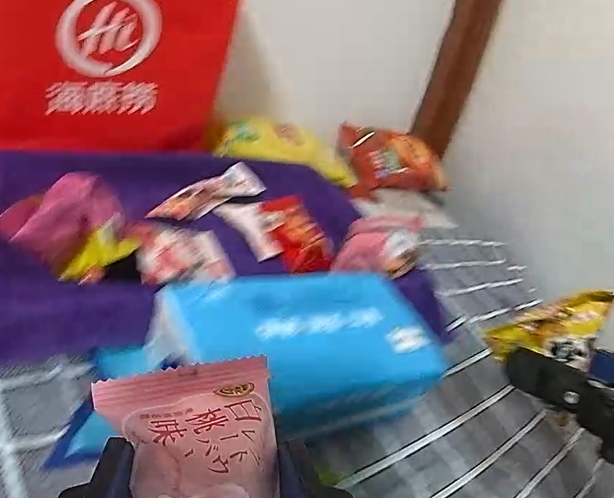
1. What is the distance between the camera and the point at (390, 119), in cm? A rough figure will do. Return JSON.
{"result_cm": 76}
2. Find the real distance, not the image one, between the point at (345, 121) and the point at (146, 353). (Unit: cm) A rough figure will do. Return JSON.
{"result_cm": 56}
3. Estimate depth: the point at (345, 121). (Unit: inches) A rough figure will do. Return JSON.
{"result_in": 28}
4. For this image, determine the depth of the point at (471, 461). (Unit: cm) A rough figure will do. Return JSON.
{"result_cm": 27}
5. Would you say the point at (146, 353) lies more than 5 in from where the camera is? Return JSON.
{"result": true}
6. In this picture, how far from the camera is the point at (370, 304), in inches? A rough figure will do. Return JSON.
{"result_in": 11}
